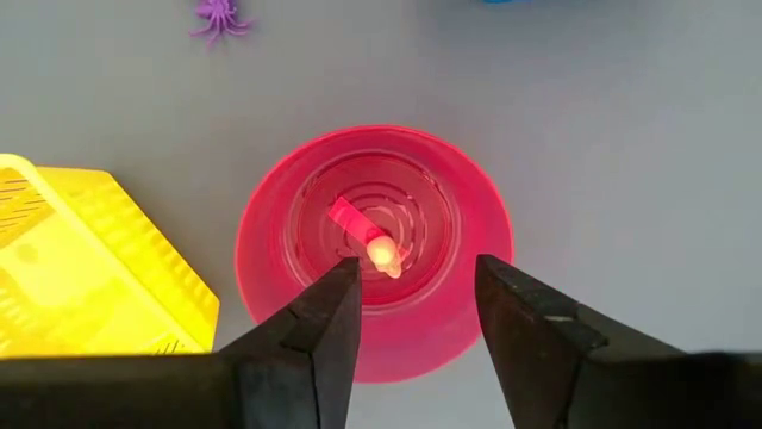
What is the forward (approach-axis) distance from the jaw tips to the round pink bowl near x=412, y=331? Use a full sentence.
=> The axial distance from the jaws to the round pink bowl near x=412, y=331 is 71 millimeters.
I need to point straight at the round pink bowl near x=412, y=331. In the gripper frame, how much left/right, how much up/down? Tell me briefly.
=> Move 6 millimeters right and 72 millimeters down.
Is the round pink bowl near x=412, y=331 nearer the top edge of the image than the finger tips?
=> No.
